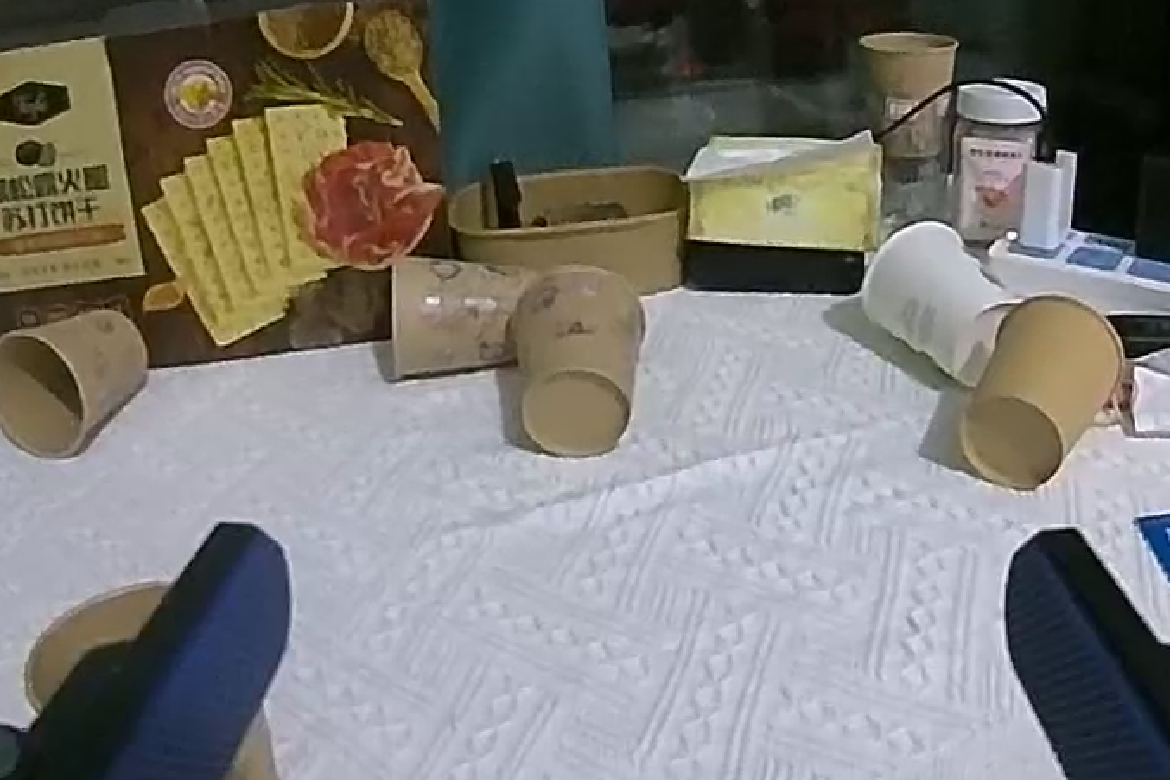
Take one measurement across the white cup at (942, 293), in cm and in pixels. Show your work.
True span ≈ 6.2 cm
Edge pixels: (907, 343), (971, 253)
Apparent span = sqrt((971 - 907)^2 + (343 - 253)^2) = 110 px
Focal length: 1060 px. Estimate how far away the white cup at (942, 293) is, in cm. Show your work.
Distance = focal length * true span / apparent span = 1060 * 6.2 / 110 = 59.7 cm
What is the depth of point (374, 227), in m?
0.647
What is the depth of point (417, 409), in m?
0.582
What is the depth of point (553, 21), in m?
0.728
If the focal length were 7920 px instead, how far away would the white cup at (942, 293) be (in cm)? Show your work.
Distance = focal length * true span / apparent span = 7920 * 6.2 / 110 = 446.4 cm
